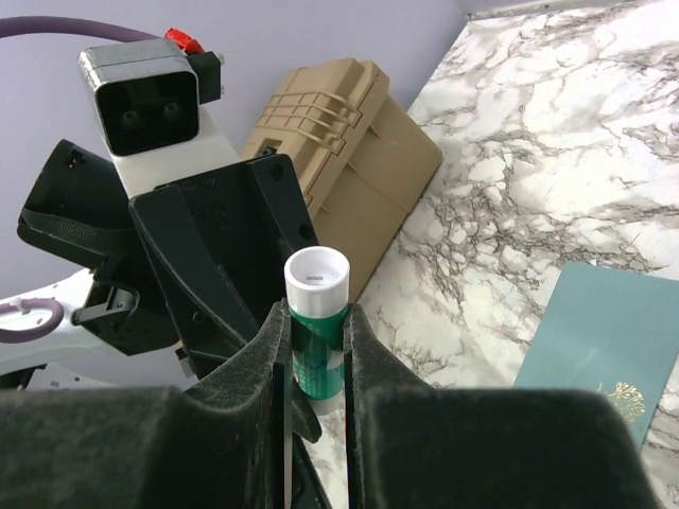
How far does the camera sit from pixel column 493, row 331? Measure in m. 0.443m
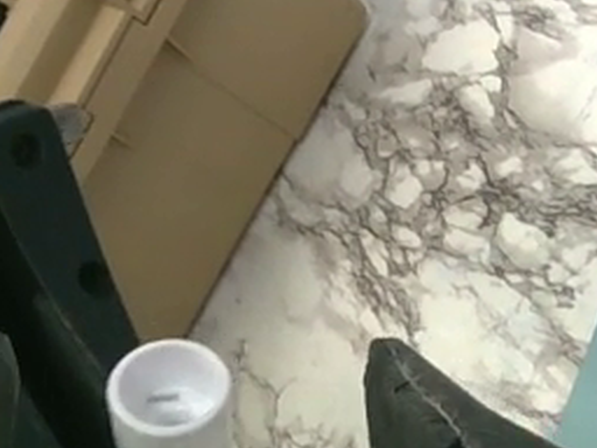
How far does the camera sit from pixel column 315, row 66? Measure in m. 0.626m
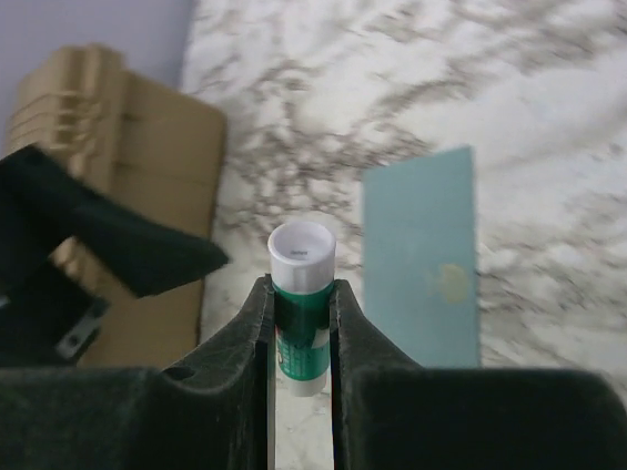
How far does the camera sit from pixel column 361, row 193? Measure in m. 0.420m
